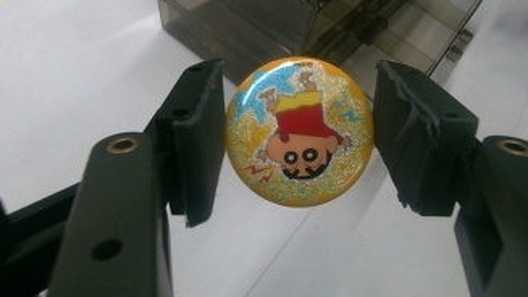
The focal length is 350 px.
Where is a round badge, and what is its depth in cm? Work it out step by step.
Location: (297, 115)
Edges: (299, 57), (299, 205)
Size in pixels = 205 - 57 = 148 px
Physical size: about 4.0 cm
Distance from the camera = focal length * physical size / size in pixels = 350 * 4.0 / 148 = 9.5 cm
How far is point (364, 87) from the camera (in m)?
0.289
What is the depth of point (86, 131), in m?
0.234
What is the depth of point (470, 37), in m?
0.346
